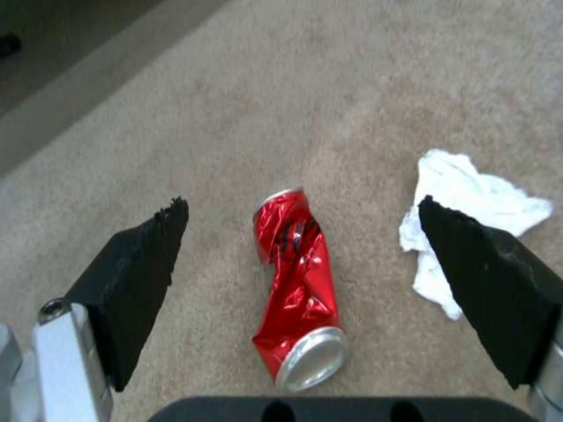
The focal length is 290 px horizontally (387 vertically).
Input: Estimate, in the real 3D scene, the distance from the point at (286,78) to the point at (414,229). Report lengths in inches.
Output: 9.0 in
Input: What's the distance to the point at (135,180) from the camera position? Report lengths in inches.
Output: 13.9 in
Input: need distance the point at (135,180) to the point at (342,144)
Report lengths in inches.
Output: 9.9 in
Input: i need the depth for the point at (414,229)
Report lengths in inches.
Output: 9.6 in
Input: Need depth of the point at (132,55) from the camera. Report lengths in inches.
Output: 19.4 in
